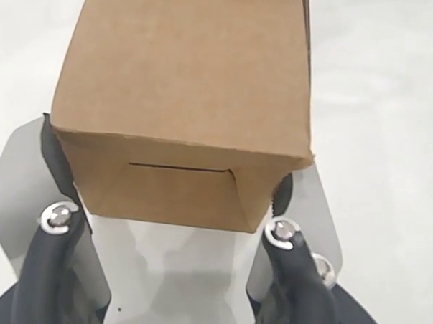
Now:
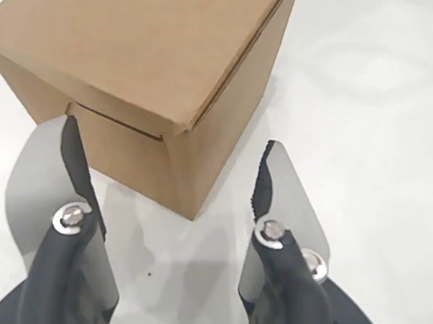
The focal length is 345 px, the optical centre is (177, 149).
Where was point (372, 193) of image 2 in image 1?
[351, 204]
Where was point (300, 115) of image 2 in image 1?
hidden
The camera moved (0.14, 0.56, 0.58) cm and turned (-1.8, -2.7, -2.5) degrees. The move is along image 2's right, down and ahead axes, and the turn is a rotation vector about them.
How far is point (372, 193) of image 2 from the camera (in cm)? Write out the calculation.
Match in image 1: (351, 204)
Lens distortion: small
Without the rotation = (351, 204) rotated by (1.8, 2.7, 2.5) degrees = (369, 202)
Parallax in y = 202 - 193 = 9 px, too small to triangulate
Depth by eye ≈ 16.0 cm
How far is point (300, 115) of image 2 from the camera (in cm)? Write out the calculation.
Match in image 1: hidden, so can't triangulate
Depth by eye ≈ 18.2 cm
